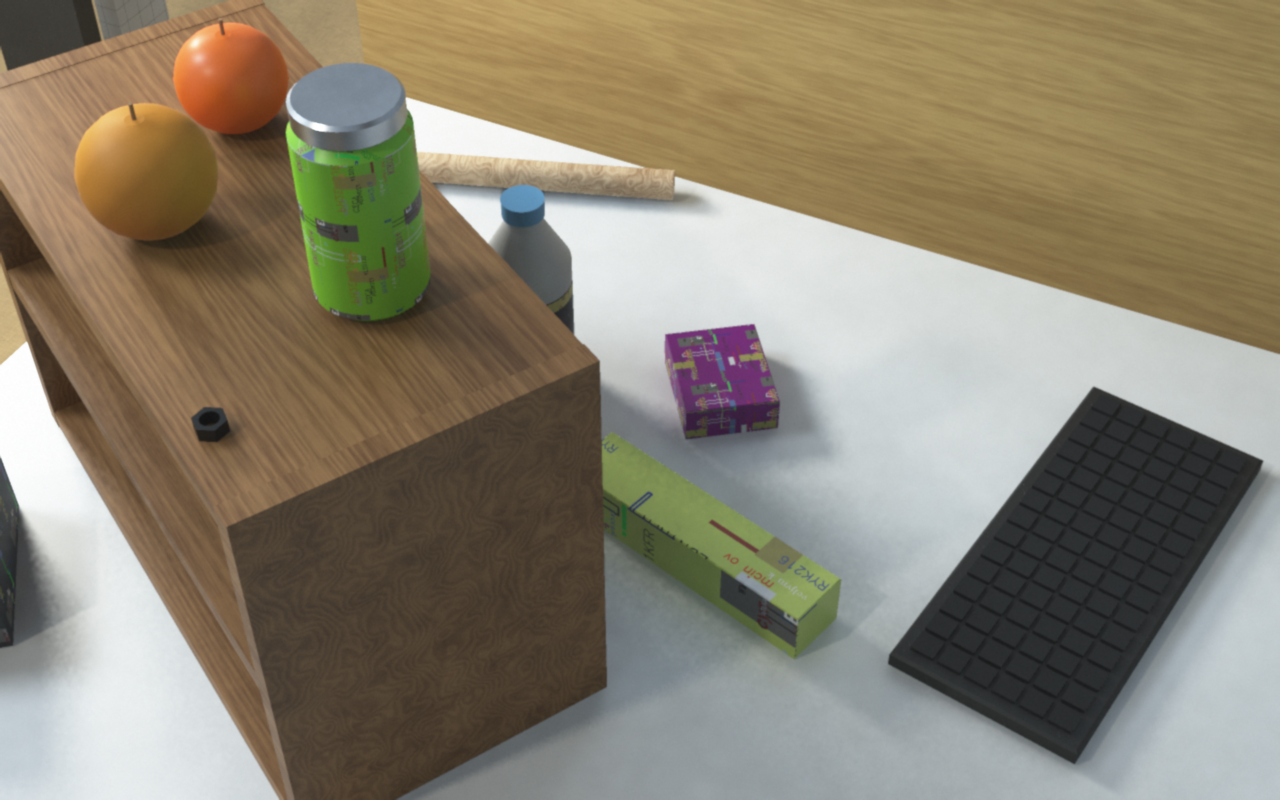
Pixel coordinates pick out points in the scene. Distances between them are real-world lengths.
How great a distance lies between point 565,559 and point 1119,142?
630 mm

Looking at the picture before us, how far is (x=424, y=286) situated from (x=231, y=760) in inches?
13.31

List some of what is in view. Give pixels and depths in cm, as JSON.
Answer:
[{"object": "box", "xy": [721, 381], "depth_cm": 126.0}, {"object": "nut", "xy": [207, 419], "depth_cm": 87.0}]

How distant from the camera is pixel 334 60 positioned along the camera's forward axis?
3071 millimetres

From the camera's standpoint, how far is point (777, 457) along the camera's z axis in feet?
4.087

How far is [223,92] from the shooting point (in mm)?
1005

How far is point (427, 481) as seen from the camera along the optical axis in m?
0.885

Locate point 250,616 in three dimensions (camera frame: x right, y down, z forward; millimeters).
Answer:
(-194, 108, 871)

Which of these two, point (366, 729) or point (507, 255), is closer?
point (366, 729)

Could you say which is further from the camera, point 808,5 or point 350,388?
point 808,5

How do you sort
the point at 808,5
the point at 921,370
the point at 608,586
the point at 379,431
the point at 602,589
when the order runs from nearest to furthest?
the point at 379,431, the point at 602,589, the point at 608,586, the point at 921,370, the point at 808,5

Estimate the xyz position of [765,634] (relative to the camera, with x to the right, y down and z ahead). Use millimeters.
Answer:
(81, 151, 1124)

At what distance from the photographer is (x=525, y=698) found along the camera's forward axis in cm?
105.7

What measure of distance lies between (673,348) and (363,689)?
420 millimetres

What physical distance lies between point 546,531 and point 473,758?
0.182 m

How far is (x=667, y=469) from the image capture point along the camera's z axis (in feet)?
3.873

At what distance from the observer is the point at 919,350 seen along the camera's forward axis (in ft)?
4.350

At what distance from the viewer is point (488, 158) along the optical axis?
57.36 inches
